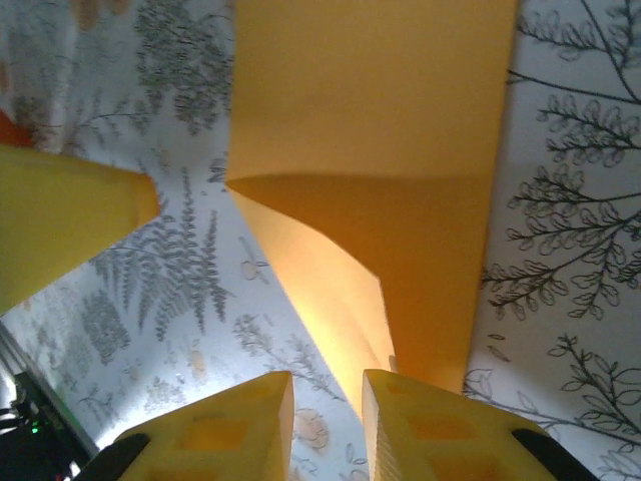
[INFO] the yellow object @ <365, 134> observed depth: 4.5in.
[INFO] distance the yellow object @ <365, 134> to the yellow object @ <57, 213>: 3.2in.
